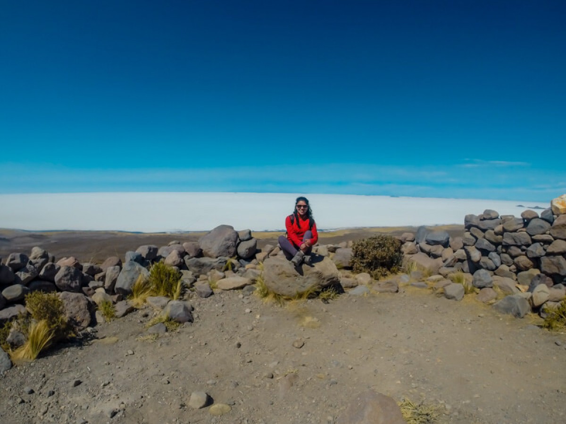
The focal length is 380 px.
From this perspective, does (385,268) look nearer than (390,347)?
No

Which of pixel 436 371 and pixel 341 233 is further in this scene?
pixel 341 233

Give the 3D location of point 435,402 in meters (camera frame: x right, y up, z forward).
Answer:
(1.80, -2.26, 4.48)

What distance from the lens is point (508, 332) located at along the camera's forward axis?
6.43 metres

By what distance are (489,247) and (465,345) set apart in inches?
157

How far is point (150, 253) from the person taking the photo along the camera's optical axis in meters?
9.83

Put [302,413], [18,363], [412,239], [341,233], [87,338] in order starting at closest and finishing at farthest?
1. [302,413]
2. [18,363]
3. [87,338]
4. [412,239]
5. [341,233]

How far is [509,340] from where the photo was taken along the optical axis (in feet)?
20.0

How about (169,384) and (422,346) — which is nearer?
(169,384)

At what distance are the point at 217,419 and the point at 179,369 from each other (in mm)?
1341

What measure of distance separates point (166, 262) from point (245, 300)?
2.73m

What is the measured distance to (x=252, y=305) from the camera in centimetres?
794

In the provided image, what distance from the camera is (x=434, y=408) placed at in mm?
4344

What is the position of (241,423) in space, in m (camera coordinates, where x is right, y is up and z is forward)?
(-0.48, -2.45, 4.38)

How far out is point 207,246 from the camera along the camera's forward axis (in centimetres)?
1042

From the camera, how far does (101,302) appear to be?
7.65 metres

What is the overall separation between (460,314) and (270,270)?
3.84m

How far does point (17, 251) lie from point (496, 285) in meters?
17.2

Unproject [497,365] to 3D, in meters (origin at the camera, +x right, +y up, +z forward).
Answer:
(3.03, -2.17, 5.35)

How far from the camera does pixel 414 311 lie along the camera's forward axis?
7.57 meters

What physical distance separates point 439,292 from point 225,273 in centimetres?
510

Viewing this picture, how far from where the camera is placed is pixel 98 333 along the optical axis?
264 inches

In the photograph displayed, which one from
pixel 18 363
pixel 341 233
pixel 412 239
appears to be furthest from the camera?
pixel 341 233
